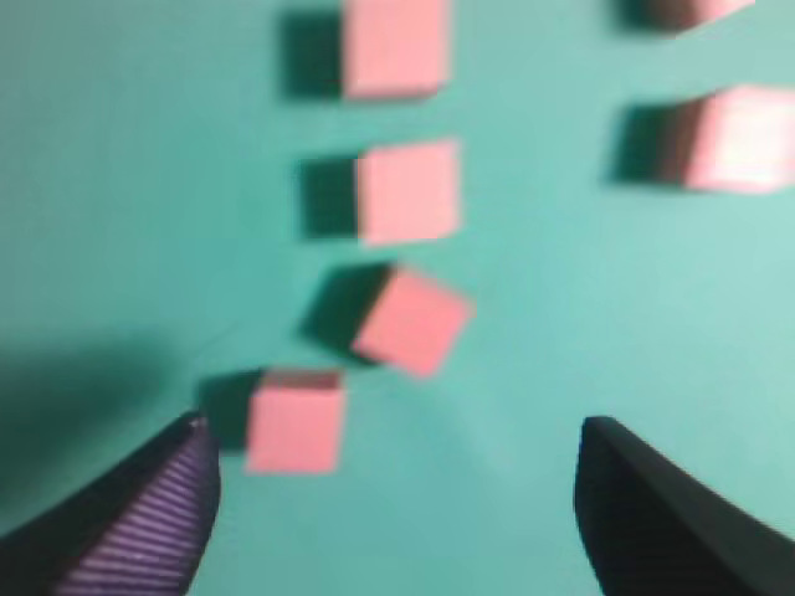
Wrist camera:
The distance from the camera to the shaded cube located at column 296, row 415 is 21.5cm.
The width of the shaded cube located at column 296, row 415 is 3.3cm.
